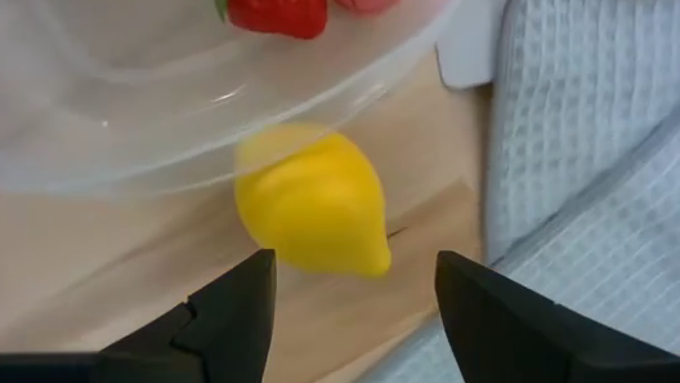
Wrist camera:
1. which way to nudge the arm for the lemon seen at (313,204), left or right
left
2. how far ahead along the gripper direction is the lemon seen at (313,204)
14 millimeters
